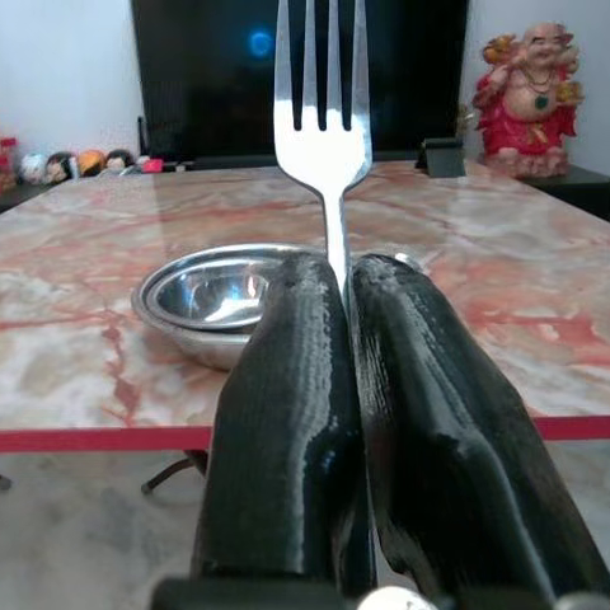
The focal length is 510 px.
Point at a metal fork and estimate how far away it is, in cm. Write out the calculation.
Position in the image: (327, 159)
Edge pixels: (278, 155), (371, 151)
Apparent size = √((371 - 278)² + (155 - 151)²) = 93 px
Physical size ≈ 2.1 cm
Distance from the camera = focal length × physical size / apparent size = 510 × 2.1 / 93 = 11.5 cm
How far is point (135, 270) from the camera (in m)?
0.55
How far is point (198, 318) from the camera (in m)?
0.39
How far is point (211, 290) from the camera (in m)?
0.41
